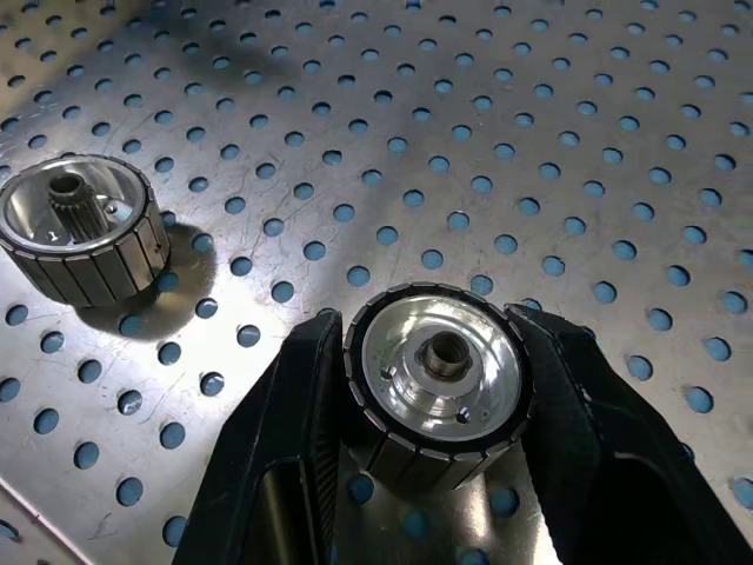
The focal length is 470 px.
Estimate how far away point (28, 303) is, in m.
0.129
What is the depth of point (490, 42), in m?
0.169
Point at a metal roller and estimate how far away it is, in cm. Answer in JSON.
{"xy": [440, 394], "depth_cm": 8.3}
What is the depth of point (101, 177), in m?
0.119
